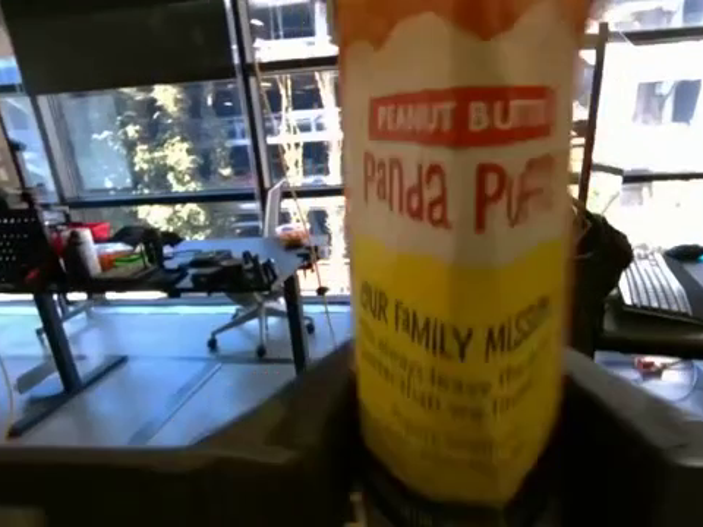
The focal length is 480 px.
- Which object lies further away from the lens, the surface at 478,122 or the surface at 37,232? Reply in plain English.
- Comparing how far the surface at 478,122 and the surface at 37,232 are from the camera, the farther is the surface at 37,232.
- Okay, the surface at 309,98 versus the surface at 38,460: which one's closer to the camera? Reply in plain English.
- In this photo, of the surface at 309,98 and the surface at 38,460, the one closer to the camera is the surface at 38,460.
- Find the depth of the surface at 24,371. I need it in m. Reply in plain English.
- The photo places the surface at 24,371 at a depth of 3.01 meters.
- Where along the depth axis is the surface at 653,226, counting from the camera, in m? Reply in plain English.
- The surface at 653,226 has a depth from the camera of 2.92 meters.
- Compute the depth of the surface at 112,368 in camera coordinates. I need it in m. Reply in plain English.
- The distance from the camera to the surface at 112,368 is 3.07 meters.
